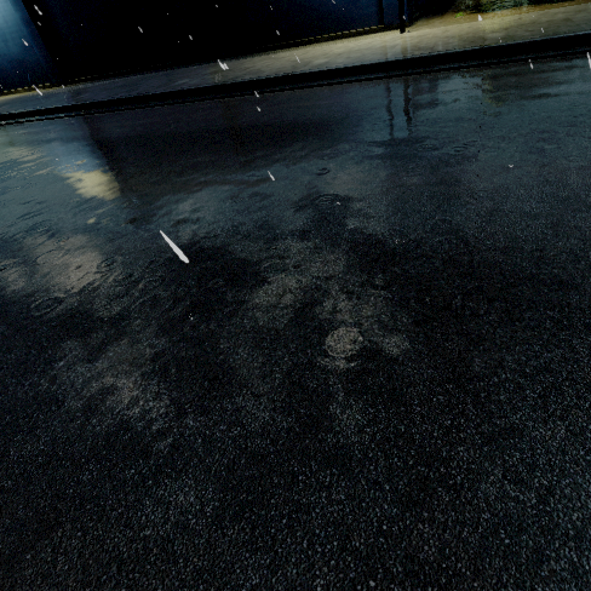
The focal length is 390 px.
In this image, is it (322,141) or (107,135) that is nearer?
(322,141)

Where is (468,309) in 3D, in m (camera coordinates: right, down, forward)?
(1.03, 0.08, 2.23)

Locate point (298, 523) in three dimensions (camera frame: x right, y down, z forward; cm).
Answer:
(2, 88, 160)

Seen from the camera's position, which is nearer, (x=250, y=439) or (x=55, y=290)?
(x=250, y=439)

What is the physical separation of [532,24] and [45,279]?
11.2m

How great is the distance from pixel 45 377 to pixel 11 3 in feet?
91.7

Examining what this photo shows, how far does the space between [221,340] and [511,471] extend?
1712 millimetres

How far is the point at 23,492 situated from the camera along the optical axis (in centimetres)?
204

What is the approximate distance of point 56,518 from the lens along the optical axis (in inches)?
74.5

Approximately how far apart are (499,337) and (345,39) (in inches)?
691

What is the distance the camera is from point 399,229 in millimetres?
3076

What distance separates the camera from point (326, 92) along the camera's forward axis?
25.9 ft

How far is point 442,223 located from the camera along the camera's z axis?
3.00 meters

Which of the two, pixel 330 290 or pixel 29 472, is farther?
pixel 330 290

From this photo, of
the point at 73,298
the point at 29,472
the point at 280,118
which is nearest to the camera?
the point at 29,472

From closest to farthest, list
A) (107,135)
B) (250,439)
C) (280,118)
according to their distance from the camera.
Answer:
(250,439) < (280,118) < (107,135)

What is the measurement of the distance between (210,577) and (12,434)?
1491 millimetres

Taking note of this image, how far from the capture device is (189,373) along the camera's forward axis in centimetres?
238

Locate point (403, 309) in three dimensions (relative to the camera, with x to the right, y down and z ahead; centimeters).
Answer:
(68, 8, 236)

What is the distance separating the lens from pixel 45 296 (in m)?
3.51

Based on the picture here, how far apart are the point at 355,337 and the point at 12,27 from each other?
3043cm

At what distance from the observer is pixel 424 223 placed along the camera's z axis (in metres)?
3.06

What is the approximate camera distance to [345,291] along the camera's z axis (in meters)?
2.63
